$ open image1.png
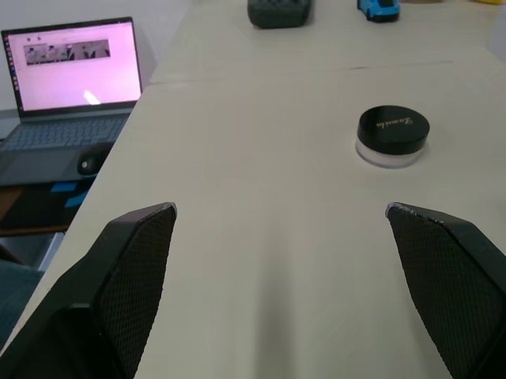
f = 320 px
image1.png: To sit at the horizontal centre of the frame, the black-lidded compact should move left.
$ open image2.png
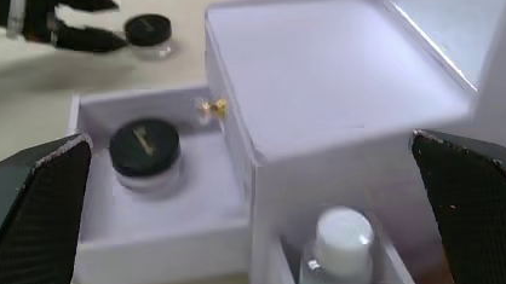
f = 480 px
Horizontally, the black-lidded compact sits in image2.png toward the left.
